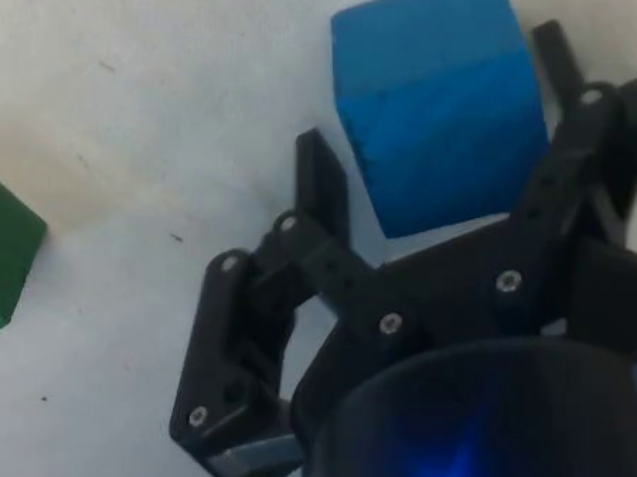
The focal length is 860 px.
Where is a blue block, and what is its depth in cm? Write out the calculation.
Pixel: (438, 91)
Opposite edges: (348, 135), (536, 75)
Span in the image = sqrt((536 - 348)^2 + (135 - 75)^2) = 197 px
Real span ≈ 4.8 cm
Depth = focal length * real span / span in the image = 860 * 4.8 / 197 = 21.0 cm
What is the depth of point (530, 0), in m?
0.250
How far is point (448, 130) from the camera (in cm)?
21.8
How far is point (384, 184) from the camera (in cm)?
23.0
